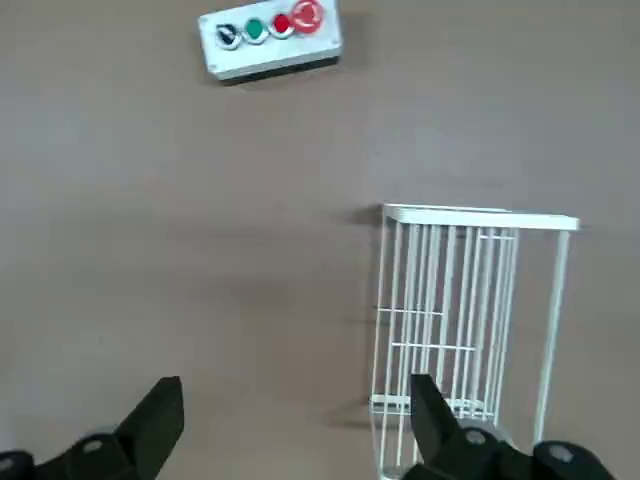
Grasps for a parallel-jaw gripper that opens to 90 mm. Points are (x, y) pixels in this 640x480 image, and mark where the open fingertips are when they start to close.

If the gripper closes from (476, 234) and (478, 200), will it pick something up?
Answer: Yes

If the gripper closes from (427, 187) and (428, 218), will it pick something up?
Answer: No

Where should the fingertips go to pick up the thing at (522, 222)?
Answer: [[476, 233], [478, 202]]

